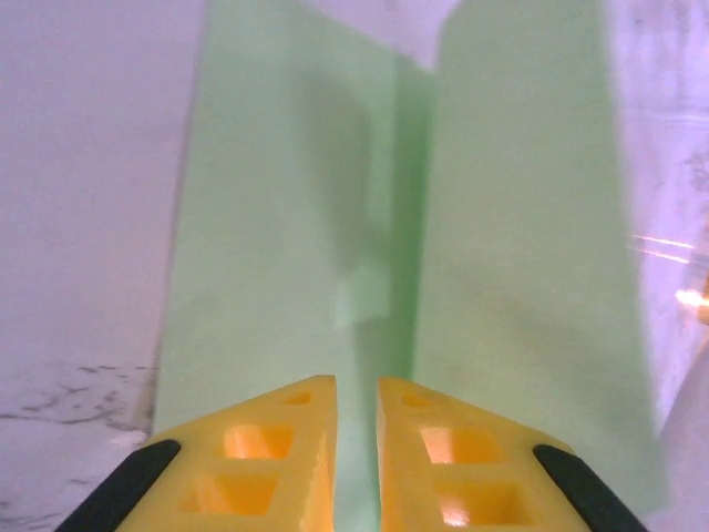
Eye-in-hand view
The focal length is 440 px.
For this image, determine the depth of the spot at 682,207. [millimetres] 313
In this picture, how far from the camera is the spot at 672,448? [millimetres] 563
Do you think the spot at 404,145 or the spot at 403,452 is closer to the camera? spot at 403,452
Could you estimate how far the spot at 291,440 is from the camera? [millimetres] 66
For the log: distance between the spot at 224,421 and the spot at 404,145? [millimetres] 80
